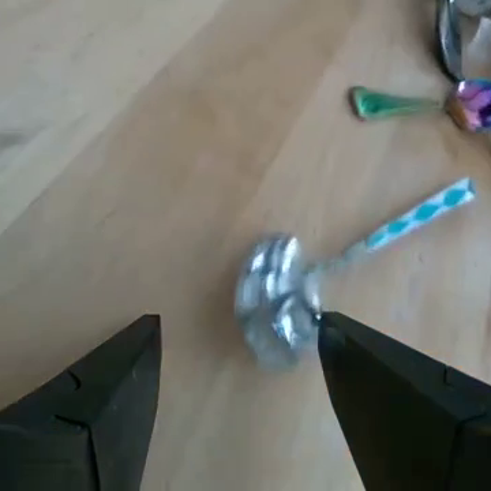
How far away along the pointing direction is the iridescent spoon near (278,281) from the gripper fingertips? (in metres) Roughly 0.02 metres.
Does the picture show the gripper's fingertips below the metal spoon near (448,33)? Yes.
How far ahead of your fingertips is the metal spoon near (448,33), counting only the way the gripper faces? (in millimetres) Roughly 166 millimetres.
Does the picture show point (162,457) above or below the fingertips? Below.
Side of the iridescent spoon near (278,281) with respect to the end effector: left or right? Right.
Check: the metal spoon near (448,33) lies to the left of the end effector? No.
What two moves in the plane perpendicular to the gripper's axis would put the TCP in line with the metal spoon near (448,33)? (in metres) Right by 0.13 metres / up by 0.08 metres.
